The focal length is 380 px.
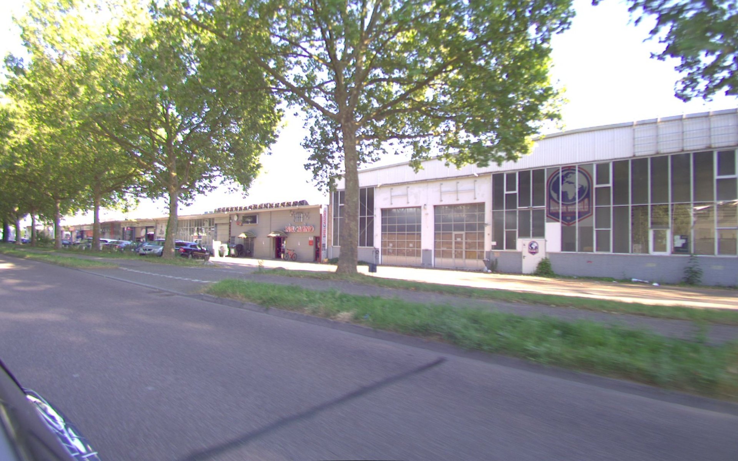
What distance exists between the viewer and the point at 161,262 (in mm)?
16381

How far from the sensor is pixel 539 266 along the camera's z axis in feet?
72.5

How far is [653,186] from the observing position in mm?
19548

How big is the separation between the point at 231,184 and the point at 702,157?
2798 centimetres

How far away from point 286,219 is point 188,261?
22.2 metres

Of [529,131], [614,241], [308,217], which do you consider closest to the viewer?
[529,131]

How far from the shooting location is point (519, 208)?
23888mm

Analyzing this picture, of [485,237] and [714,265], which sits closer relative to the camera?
[714,265]

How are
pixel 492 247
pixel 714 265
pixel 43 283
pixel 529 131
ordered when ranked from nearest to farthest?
pixel 43 283, pixel 529 131, pixel 714 265, pixel 492 247

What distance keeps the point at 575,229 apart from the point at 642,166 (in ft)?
14.6

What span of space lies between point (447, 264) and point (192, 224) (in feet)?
153

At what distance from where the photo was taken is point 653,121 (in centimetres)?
1953

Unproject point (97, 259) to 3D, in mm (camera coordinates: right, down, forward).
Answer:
(-12810, 1405, 18464)

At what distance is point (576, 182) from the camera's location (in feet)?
71.6

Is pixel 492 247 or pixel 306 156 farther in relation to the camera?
pixel 492 247

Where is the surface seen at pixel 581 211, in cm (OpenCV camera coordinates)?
(1232, -94, 2161)

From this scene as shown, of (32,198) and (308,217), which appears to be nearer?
(308,217)

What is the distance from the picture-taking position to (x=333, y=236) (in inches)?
1370

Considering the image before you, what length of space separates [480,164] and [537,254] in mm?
6774

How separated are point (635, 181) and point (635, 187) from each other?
30cm

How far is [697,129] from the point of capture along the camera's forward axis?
1840 centimetres

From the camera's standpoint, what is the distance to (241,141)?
66.2ft

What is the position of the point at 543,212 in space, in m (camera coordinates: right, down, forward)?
(10.82, -0.96, 23.00)
